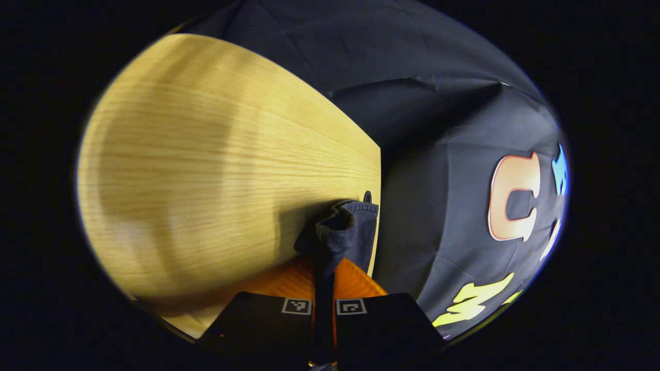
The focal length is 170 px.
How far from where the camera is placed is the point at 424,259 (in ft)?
1.243

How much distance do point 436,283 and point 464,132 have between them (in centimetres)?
51.5

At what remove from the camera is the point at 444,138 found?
1.149 feet

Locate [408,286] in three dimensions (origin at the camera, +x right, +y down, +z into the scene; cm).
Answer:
(25.1, 35.8, 39.6)

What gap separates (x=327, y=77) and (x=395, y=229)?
1.829ft

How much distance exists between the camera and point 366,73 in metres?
0.372

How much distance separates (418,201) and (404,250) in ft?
0.551

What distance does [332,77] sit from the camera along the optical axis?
1.322 ft

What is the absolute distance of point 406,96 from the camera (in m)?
0.382

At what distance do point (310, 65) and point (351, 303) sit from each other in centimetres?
56.2

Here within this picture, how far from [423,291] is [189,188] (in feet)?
2.021

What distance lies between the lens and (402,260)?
16.30 inches

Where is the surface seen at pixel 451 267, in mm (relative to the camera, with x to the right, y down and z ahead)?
(362, 265, 334)

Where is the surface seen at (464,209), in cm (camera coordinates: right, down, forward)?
(35.9, 6.6, 32.9)

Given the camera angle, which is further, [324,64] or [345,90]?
[345,90]

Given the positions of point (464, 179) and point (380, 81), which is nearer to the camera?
point (464, 179)

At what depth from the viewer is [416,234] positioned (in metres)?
0.395

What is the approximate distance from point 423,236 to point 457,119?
39.0 centimetres

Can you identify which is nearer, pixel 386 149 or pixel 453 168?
pixel 453 168

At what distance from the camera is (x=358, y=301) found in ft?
0.203

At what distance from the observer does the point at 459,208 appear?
33.7 cm
